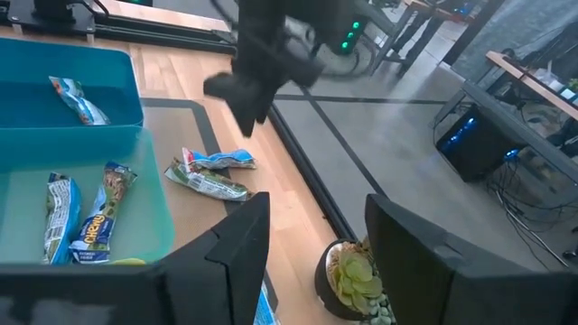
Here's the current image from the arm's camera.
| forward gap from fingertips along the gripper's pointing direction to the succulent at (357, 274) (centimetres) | 18 |
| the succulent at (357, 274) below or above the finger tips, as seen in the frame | below |
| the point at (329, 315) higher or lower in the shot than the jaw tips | lower |
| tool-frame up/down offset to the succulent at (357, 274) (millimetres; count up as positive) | -196 |
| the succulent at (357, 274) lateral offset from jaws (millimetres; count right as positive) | 71 |
